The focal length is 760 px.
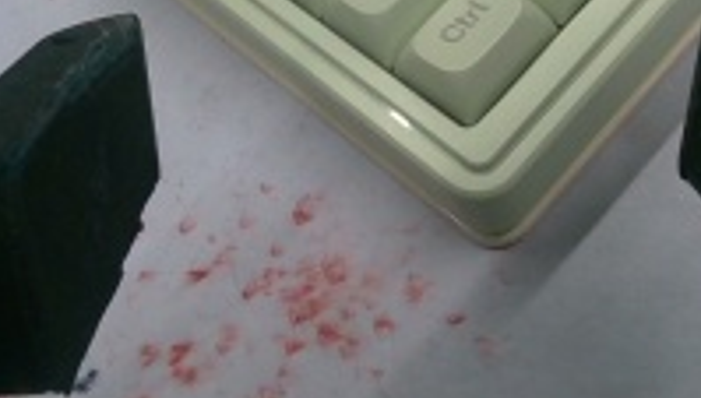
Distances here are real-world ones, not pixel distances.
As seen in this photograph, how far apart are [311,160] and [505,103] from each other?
4.8 cm

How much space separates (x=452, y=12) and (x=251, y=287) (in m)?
0.07

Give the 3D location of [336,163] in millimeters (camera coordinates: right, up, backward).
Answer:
(-3, 7, -153)

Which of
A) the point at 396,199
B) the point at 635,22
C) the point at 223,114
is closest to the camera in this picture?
the point at 635,22

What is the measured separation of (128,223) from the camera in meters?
0.10

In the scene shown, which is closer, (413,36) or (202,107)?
(413,36)

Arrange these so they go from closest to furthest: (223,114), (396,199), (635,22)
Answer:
(635,22) → (396,199) → (223,114)

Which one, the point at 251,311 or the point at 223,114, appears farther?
the point at 223,114

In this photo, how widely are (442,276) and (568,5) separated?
52 millimetres

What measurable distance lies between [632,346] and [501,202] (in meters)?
0.03

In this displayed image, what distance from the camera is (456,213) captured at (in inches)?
5.13

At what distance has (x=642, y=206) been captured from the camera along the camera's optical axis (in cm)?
12.9

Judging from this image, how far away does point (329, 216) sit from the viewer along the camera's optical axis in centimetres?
15.0

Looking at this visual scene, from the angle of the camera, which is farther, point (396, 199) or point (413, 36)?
point (396, 199)

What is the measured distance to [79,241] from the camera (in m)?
0.09

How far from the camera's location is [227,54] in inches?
6.87

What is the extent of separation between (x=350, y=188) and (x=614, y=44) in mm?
57

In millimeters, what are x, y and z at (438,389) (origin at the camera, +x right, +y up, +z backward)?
(15, -31, -130)

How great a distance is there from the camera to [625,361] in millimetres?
121

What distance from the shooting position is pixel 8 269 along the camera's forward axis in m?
0.07

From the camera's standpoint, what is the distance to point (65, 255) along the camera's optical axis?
8.3 cm

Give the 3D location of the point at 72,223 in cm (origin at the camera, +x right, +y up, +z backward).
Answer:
(-3.0, -0.2, -8.4)

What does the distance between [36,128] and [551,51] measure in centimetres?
7.9
